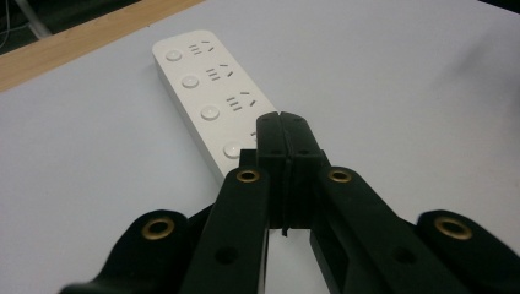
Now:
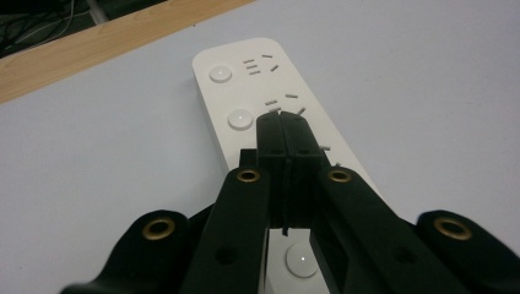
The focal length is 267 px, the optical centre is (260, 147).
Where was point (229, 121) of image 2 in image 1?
[183, 84]
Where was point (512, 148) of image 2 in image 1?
[372, 89]
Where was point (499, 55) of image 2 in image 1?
[369, 33]
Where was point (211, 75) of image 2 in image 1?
[167, 56]
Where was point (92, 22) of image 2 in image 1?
[33, 35]
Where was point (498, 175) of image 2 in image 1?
[362, 105]
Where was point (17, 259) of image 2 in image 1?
[41, 191]
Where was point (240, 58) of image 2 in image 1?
[186, 44]
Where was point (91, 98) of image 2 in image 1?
[73, 84]
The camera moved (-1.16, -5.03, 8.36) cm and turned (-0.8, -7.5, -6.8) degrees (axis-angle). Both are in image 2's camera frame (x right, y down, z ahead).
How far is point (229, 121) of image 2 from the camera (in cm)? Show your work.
Match in image 1: (183, 84)
Lens distortion: small
Without the rotation = (183, 84) rotated by (0.8, 7.5, 6.8) degrees = (227, 75)
Parallax in y = 75 − 121 = -46 px
Pixels from centre = 75 − 147 = -72 px
Depth = (focal length × move down − pixels from centre × move ahead) / parallax = (267 × (-5.03) − (-72) × 8.36) / (-46) = (-1343.01 − (-601.92)) / (-46) = -741.09 / (-46) = 16.1 cm
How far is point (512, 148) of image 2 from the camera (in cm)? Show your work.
Match in image 1: (372, 89)
Lens distortion: small
Without the rotation = (372, 89) rotated by (0.8, 7.5, 6.8) degrees = (423, 98)
Parallax in x = 423 − 512 = -89 px
Pixels from centre = 423 − 260 = 163 px
Depth = (focal length × move right − pixels from centre × move ahead) / parallax = (267 × (-1.16) − 163 × 8.36) / (-89) = (-309.72 − 1362.68) / (-89) = -1672.4 / (-89) = 18.8 cm
